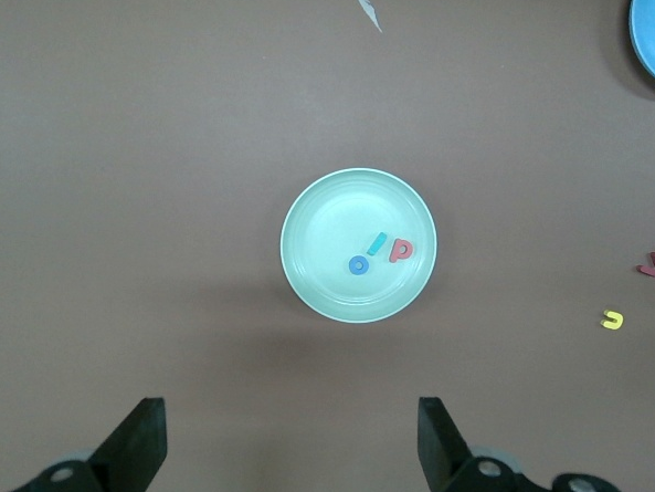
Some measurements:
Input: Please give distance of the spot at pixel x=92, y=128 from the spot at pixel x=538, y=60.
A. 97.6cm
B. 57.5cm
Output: B.
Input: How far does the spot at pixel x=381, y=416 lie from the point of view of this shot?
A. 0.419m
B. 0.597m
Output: B.
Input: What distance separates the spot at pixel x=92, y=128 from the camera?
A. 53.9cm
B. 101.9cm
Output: A.
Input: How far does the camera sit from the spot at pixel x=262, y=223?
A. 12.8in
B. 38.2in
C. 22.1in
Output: C.
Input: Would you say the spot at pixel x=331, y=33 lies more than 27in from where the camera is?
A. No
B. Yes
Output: A.
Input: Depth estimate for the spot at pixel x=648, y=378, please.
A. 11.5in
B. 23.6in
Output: B.
